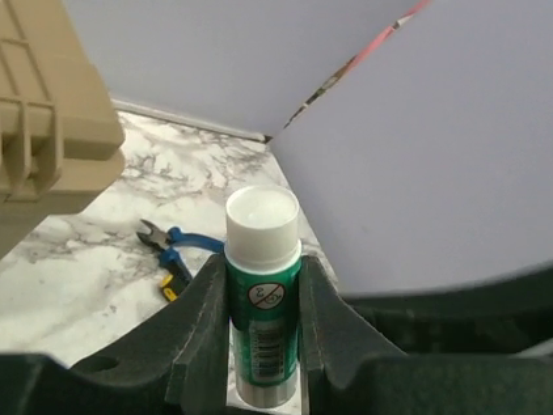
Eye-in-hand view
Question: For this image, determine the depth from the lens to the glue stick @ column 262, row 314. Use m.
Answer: Around 0.137 m.

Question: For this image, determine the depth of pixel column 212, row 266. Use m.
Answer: Around 0.131 m.

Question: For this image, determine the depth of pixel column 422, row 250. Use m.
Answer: Around 0.842 m.

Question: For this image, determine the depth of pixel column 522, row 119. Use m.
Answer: Around 0.756 m.

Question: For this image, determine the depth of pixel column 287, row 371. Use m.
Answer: Around 0.155 m.

